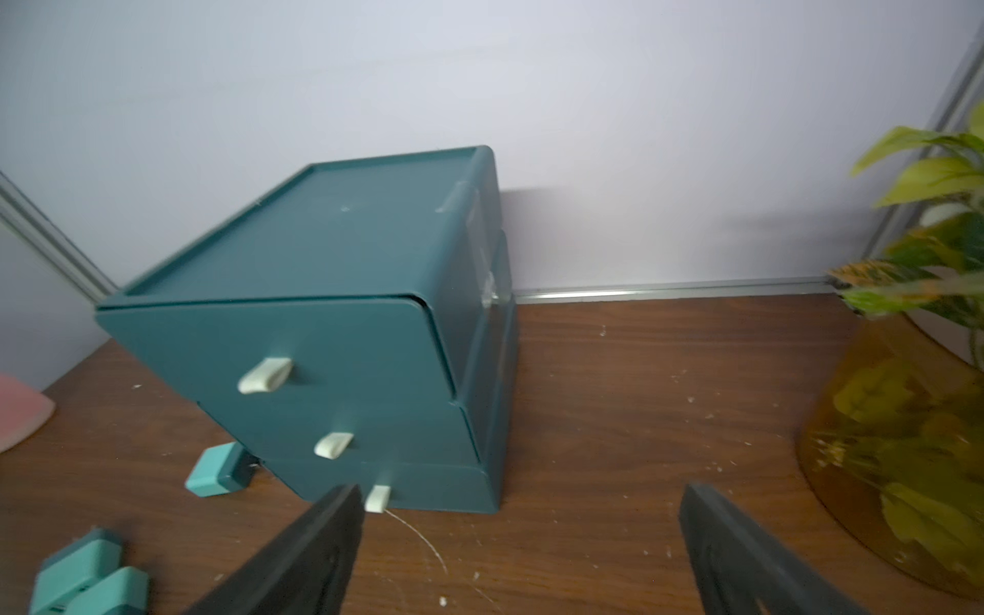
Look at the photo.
Input: how far is the drawer chest off the gripper line vertically in the hand cam
Output: Up: 6mm
Input: what sideways move puts the gripper in line with the drawer chest?
A: right: 88mm B: left: 88mm
Output: B
Input: How far forward along the gripper's axis does the drawer chest sit relative to the gripper's fingertips?
A: 87mm B: 162mm C: 560mm D: 301mm
Output: A
Input: What distance lies between the white tab handle located at (264,378) and the tips of the gripper?
A: 294mm B: 146mm
Output: B
